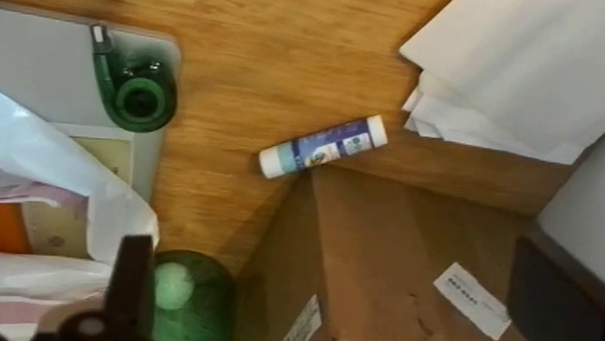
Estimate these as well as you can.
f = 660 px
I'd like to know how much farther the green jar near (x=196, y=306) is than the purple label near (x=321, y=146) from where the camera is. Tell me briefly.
Looks like 3.6 inches.

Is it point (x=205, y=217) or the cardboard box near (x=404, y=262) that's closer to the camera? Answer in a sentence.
The closer one is the cardboard box near (x=404, y=262).

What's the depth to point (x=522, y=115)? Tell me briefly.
Depth: 19.9 inches.

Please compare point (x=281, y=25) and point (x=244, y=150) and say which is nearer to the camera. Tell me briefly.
Going with point (x=281, y=25).

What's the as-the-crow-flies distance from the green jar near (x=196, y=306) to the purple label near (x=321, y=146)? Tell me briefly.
roughly 7.9 inches

